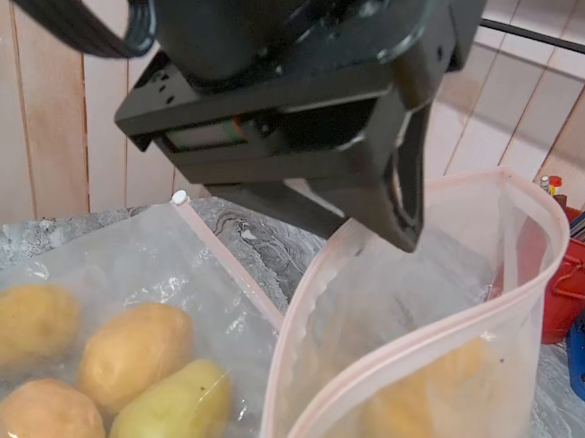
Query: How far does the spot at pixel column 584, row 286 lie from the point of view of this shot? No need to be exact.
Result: Roughly 18 in.
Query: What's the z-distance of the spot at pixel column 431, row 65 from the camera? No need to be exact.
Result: The camera is 4 in from the spot at pixel column 431, row 65.
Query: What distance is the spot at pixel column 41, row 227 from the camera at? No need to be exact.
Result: The depth is 19 in.
